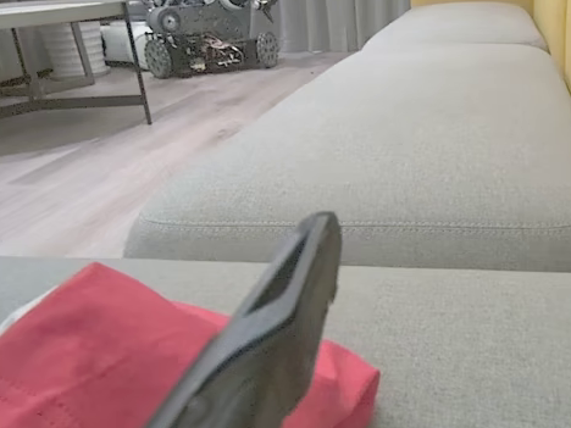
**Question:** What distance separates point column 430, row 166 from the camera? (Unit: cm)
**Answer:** 67.3cm

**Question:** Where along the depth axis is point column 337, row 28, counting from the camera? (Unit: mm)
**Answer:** 3800mm

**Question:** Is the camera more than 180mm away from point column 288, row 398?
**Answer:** No

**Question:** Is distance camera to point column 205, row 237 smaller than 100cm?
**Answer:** Yes

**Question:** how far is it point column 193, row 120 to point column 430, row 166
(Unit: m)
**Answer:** 1.933m

